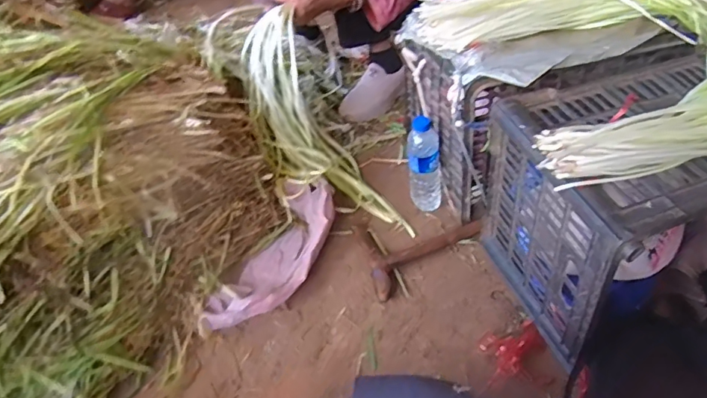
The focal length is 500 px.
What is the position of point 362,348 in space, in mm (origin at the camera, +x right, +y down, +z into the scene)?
(20, 228, 799)

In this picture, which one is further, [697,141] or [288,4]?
[288,4]

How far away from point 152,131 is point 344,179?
352 millimetres

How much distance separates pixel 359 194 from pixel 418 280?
22.3 centimetres

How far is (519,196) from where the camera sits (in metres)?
0.725

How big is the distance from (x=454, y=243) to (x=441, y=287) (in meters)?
0.086

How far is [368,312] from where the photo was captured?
0.843 m

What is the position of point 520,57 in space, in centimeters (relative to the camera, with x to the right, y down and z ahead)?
(25.8, -21.7, 73.0)

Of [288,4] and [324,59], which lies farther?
[324,59]

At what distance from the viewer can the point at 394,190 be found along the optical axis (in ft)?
3.350

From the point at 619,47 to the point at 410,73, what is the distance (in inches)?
15.00

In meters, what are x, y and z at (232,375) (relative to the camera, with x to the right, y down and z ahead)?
(-0.172, 0.260, 0.817)

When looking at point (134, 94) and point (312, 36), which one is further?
point (312, 36)

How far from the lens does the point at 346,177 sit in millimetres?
1030

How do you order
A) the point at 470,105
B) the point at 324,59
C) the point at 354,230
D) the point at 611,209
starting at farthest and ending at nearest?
the point at 324,59 > the point at 354,230 > the point at 470,105 > the point at 611,209

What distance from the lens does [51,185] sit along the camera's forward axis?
29.32 inches

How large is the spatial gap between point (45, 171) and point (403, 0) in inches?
26.98

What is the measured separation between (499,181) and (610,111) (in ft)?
0.648

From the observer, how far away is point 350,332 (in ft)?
2.697

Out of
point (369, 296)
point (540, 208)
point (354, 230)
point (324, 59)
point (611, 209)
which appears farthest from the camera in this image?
point (324, 59)

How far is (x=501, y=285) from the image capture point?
2.762 ft

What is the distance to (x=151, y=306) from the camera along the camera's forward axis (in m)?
0.832

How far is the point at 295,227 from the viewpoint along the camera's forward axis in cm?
95.2
